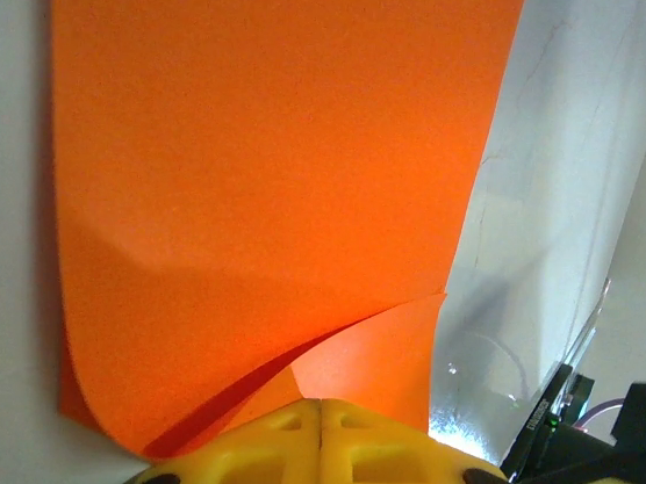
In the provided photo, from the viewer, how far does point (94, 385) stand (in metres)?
0.054

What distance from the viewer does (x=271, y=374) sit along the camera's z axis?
8.0 cm

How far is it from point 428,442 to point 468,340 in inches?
4.30

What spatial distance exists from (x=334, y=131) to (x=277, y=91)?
1.5 cm

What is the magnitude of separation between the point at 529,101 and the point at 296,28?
0.367 feet

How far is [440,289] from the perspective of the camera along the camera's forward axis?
0.126 meters

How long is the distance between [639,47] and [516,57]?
8.17 inches

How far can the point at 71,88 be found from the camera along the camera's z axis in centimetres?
4.3

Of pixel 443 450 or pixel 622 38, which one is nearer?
pixel 443 450

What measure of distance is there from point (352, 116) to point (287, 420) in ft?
0.179

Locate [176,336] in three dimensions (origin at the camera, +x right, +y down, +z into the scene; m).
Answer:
(-0.020, 0.013, 0.062)

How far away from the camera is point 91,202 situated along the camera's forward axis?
0.156 ft

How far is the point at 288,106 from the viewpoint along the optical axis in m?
0.067

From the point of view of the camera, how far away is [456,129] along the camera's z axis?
0.354 feet

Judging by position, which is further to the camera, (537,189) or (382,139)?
(537,189)

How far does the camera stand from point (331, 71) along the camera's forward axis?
0.072 m

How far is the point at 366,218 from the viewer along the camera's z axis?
90mm

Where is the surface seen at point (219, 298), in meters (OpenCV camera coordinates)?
(-0.015, 0.008, 0.066)

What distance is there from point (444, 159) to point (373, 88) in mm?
34

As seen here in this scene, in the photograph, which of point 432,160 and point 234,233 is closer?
point 234,233

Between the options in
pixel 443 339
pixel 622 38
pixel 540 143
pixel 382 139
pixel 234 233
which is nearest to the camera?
pixel 234 233

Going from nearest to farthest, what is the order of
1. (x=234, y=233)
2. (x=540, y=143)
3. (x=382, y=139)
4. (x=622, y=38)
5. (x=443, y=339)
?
(x=234, y=233) < (x=382, y=139) < (x=443, y=339) < (x=540, y=143) < (x=622, y=38)

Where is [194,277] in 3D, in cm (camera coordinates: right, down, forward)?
(-1.7, 0.5, 6.2)
